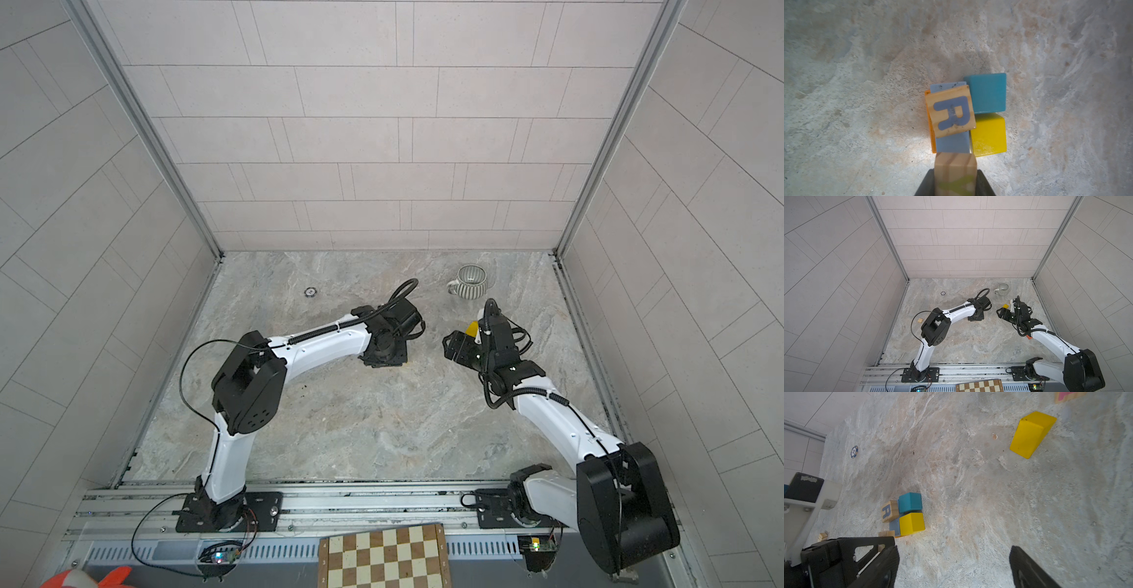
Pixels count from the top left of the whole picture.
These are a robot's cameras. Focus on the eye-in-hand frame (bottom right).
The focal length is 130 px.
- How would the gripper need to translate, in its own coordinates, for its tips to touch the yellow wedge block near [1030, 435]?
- 3.8 inches right, then 2.2 inches up, then 4.1 inches forward.
